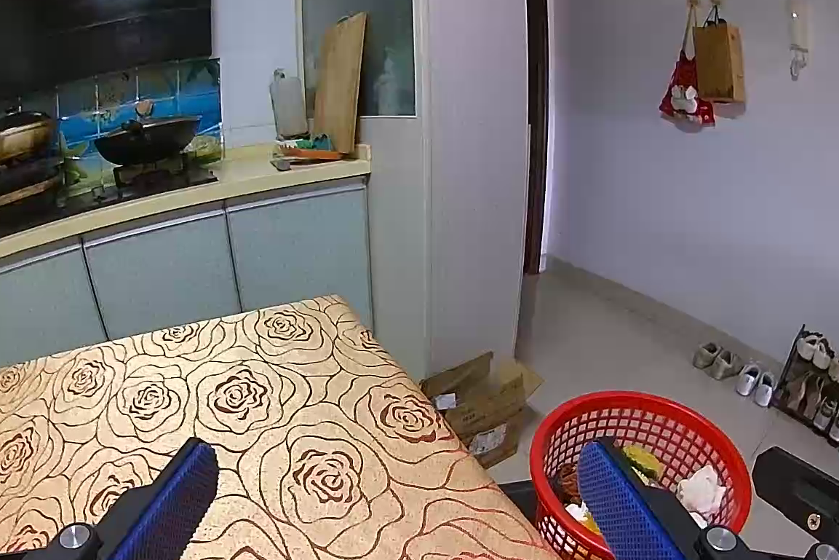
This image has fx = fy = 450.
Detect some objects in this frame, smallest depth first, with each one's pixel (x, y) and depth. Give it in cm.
- black wok: [136, 143], 94.9 cm
- cardboard box: [485, 405], 110.9 cm
- wooden cutting board: [338, 90], 112.2 cm
- cardboard box: [718, 47], 117.3 cm
- shoe: [764, 391], 128.8 cm
- shoe: [749, 376], 134.8 cm
- shoe: [726, 363], 145.4 cm

